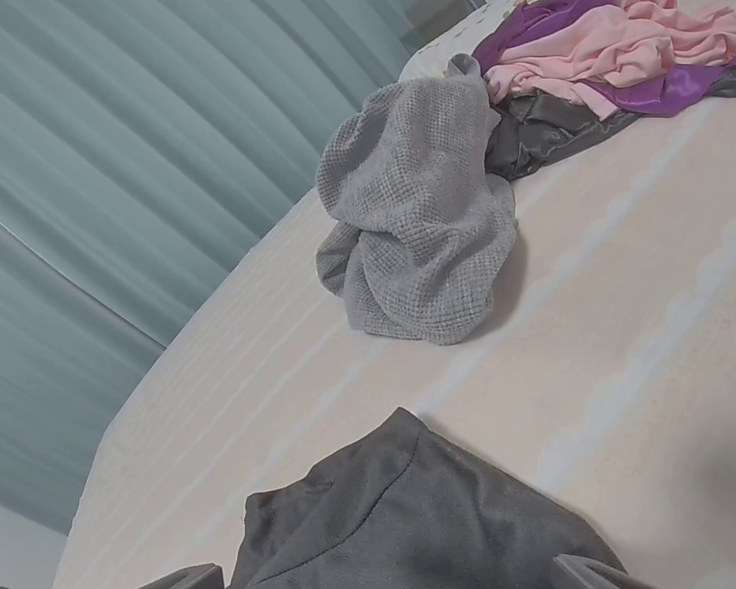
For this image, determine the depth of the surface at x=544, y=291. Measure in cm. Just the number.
19.2
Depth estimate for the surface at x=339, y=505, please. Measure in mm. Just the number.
162
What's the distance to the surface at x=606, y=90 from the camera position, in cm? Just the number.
26.6
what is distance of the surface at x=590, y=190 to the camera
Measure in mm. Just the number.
229
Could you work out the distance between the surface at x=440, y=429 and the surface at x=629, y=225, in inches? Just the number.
6.3
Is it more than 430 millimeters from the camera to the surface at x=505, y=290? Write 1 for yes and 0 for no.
0
